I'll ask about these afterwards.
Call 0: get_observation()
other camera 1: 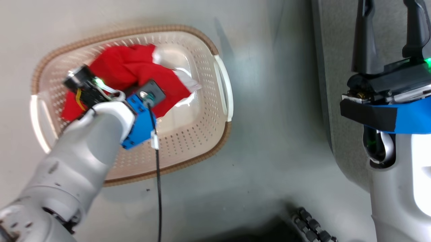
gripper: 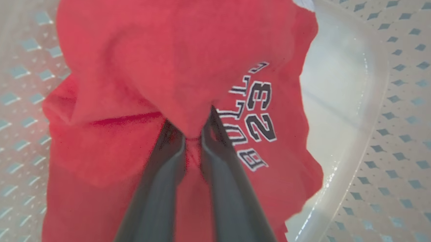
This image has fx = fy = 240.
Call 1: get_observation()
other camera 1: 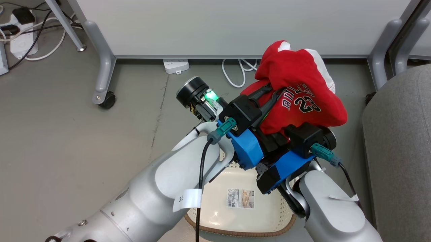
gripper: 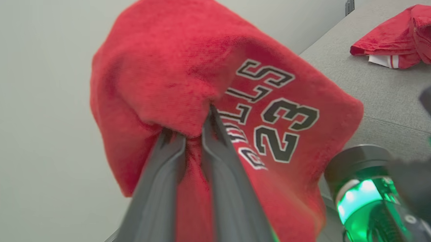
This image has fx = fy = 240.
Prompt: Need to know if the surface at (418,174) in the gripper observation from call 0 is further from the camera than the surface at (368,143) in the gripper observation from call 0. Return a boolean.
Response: False

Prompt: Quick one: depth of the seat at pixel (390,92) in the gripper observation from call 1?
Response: 0.414 meters

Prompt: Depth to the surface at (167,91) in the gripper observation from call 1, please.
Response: 0.084 meters

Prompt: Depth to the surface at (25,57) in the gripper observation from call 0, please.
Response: 0.104 meters

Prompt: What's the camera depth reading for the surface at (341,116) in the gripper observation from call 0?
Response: 0.180 meters

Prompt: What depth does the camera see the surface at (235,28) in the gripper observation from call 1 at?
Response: 0.092 meters

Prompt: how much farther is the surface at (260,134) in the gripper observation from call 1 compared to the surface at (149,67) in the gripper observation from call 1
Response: 0.037 meters

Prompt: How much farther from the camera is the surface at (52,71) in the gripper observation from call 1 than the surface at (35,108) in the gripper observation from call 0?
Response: 0.324 meters

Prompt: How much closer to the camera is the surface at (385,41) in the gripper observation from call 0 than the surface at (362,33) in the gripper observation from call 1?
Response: 0.436 meters

